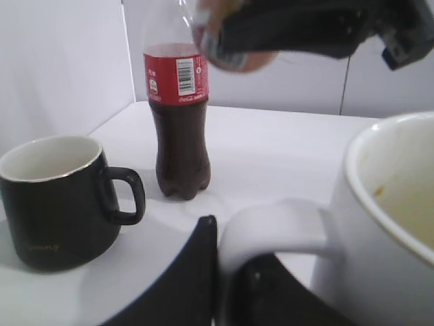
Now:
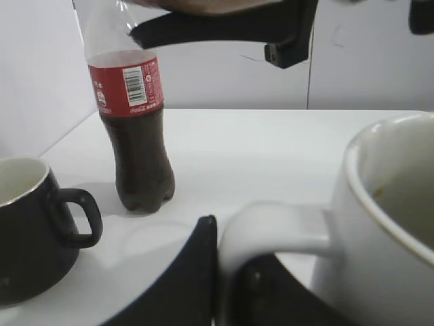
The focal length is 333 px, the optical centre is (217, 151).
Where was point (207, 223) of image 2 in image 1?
on the gripper
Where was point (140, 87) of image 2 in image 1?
[190, 78]
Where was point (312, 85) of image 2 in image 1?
[347, 92]
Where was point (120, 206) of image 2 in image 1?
[158, 191]
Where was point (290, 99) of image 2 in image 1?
[324, 104]
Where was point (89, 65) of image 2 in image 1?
[145, 54]
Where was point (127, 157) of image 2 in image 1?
[170, 144]
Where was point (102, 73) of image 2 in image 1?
[156, 62]
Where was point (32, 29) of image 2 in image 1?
[85, 19]
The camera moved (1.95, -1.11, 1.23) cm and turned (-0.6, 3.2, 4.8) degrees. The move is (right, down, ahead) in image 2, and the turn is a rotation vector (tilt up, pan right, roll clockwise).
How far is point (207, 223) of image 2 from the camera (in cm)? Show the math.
In image 1: it moves with the camera, so can't triangulate
Depth ≈ 11.0 cm
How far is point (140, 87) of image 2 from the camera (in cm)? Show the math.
In image 1: (190, 78)
Lens distortion: small
Without the rotation = (190, 78) rotated by (0.6, -3.2, -4.8) degrees = (165, 77)
Disparity in x = 165 − 140 = 25 px
Pixels from centre = 165 − 217 = -52 px
Depth = (focal length × move right − pixels from centre × move ahead) ÷ disparity = (333 × 1.95 − (-52) × 1.23) ÷ 25 = (649.35 − (-63.96)) ÷ 25 = 713.31 ÷ 25 = 28.5 cm
